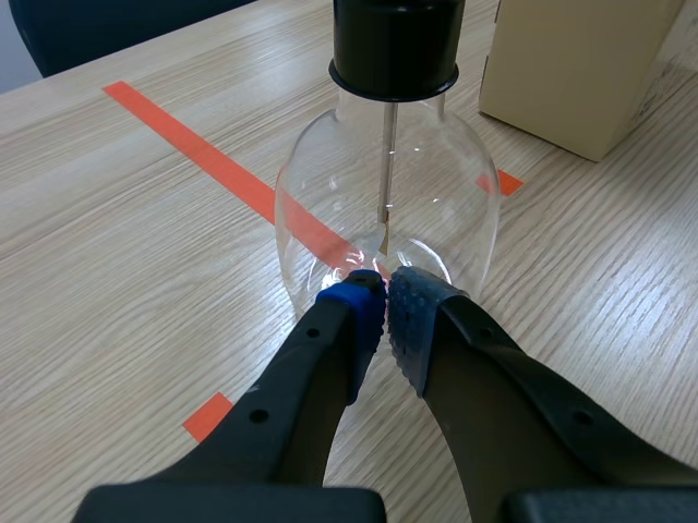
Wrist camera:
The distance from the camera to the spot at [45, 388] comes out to 19.3 centimeters.
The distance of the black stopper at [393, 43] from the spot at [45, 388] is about 20.6 centimeters.
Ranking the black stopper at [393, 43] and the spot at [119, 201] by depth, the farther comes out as the spot at [119, 201].
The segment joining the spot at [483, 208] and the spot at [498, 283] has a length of 7.4 centimeters.
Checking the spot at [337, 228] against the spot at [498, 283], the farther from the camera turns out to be the spot at [498, 283].
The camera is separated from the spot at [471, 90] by 34.5 centimeters.
